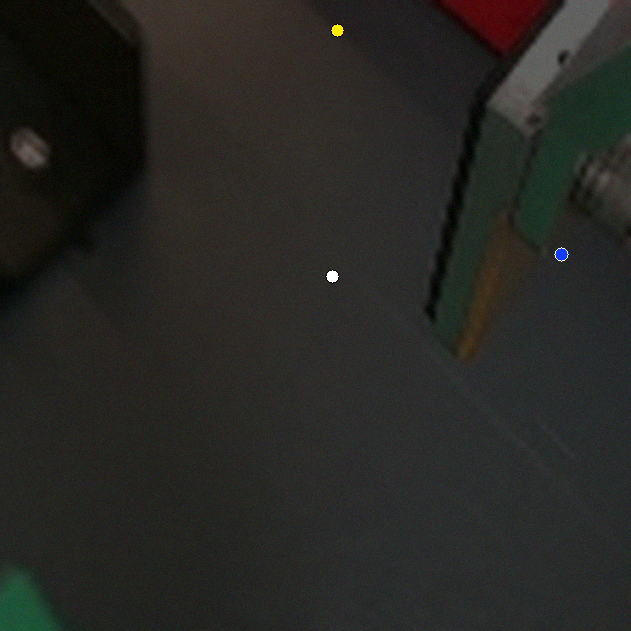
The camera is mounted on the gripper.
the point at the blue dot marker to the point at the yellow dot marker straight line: 10.3cm
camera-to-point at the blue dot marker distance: 30.0cm
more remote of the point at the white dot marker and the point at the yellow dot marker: the point at the yellow dot marker
